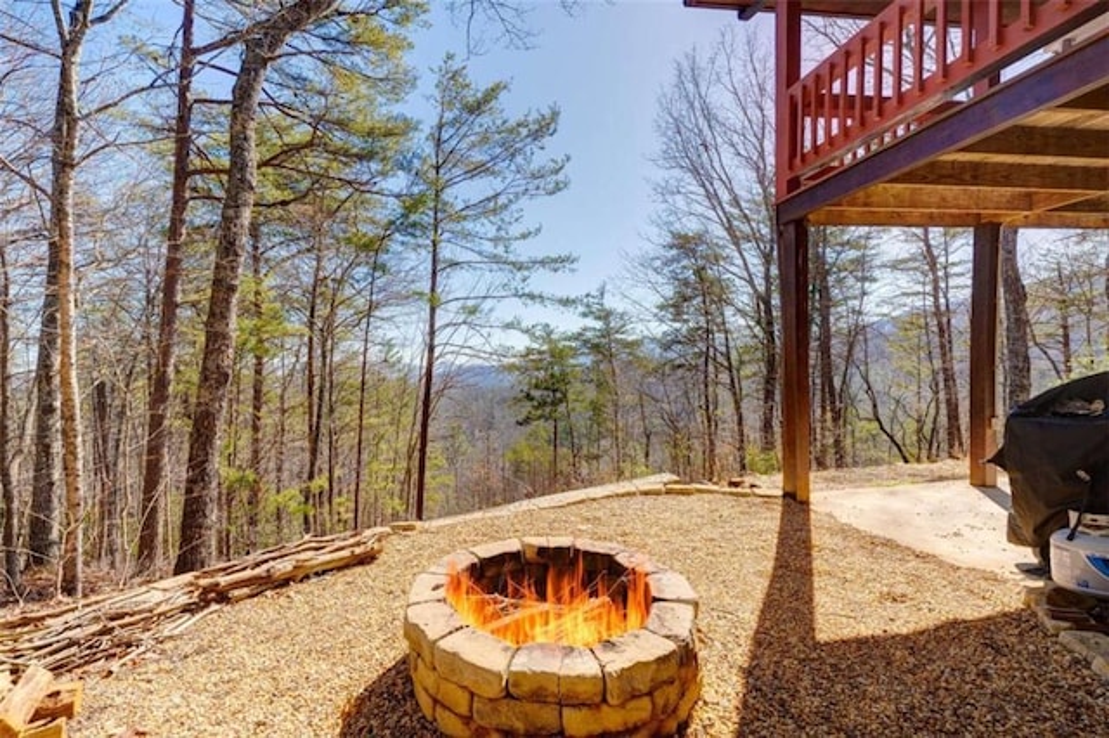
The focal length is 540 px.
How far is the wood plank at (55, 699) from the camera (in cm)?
185.9
